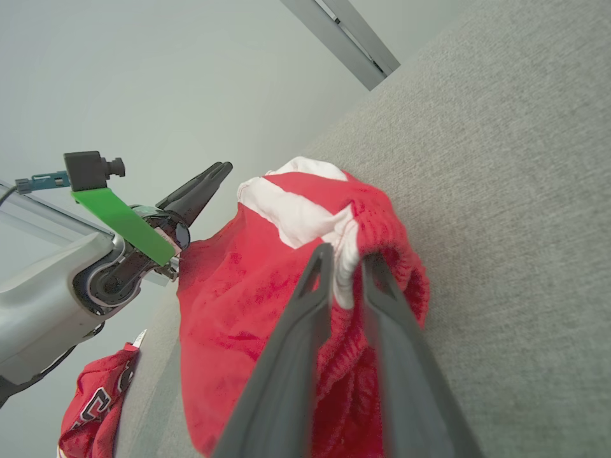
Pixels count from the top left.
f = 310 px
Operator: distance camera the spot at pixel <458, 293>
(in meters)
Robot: 0.115 m.
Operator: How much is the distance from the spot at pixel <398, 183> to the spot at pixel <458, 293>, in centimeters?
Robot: 7.9 cm.
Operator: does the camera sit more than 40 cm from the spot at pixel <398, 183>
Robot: Nope.
